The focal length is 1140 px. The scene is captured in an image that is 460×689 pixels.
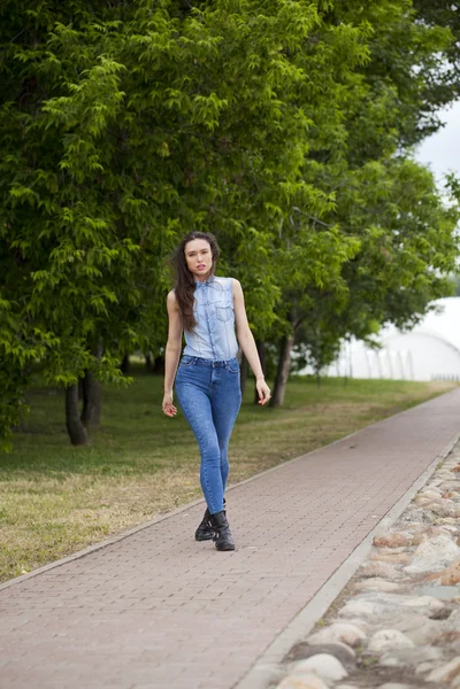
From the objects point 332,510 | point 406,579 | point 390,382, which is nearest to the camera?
point 406,579

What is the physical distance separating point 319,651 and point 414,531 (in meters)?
3.52

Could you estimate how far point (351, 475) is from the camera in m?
12.3

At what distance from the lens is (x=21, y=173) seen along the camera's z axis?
43.3 ft

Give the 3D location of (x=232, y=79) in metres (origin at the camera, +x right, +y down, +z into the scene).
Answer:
(0.03, -3.09, 13.23)

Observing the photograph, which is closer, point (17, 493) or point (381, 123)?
point (17, 493)

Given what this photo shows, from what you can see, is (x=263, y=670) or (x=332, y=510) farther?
(x=332, y=510)

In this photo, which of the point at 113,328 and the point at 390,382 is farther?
the point at 390,382

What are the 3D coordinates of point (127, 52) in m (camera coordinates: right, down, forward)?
(-1.17, -3.33, 12.91)

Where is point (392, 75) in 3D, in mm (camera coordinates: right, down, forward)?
(3199, -5301, 22312)

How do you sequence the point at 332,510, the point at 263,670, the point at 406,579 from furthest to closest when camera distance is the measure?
the point at 332,510, the point at 406,579, the point at 263,670

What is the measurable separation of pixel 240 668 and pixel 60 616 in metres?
1.42

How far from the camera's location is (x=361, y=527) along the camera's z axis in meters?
8.40

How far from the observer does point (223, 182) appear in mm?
15320

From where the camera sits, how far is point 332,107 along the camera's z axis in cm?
1758

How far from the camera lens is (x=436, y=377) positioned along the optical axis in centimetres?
6350

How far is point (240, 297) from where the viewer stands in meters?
7.63

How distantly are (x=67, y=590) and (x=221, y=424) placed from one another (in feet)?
5.65

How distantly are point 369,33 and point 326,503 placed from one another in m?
9.21

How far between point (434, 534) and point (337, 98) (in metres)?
10.2

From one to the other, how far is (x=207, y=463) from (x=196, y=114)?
6.41 m

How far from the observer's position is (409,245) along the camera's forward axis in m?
20.5

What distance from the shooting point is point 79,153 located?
1243 centimetres
